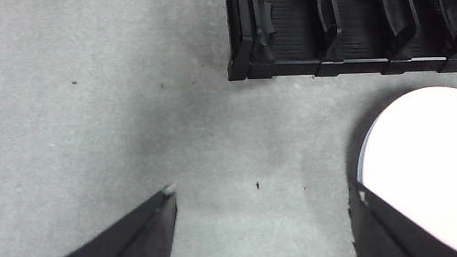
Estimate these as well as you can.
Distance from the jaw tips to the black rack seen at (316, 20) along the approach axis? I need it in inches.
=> Around 11.9 in forward.
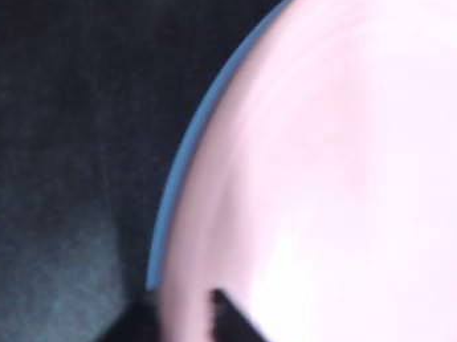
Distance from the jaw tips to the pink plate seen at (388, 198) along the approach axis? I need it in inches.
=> Around 2.9 in forward.
